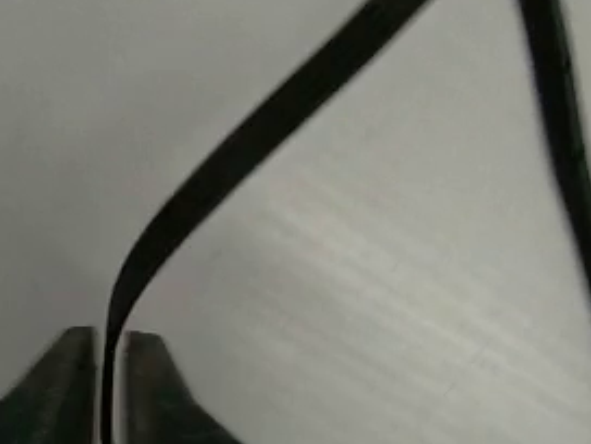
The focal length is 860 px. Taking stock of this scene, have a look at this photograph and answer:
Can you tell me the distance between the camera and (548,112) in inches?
6.58

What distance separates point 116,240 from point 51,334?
0.021 metres

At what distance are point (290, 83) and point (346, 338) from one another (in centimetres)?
4.8

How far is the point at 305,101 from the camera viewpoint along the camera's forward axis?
16.1 centimetres

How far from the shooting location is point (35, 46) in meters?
0.151

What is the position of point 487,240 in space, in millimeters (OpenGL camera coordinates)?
(35, -4, -167)

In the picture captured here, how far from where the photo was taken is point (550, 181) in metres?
0.168

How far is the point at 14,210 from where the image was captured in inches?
6.03

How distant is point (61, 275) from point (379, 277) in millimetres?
59

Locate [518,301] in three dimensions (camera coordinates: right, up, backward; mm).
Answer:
(41, -15, -169)

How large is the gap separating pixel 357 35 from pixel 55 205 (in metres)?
0.064

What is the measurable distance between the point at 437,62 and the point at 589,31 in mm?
28

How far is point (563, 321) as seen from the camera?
0.556ft

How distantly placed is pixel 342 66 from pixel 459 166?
0.094ft

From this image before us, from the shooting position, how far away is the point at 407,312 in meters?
0.166

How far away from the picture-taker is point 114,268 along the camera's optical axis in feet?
0.506

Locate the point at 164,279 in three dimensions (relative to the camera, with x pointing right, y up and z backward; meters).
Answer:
(-0.024, -0.011, -0.156)

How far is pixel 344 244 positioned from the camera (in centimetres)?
16.3
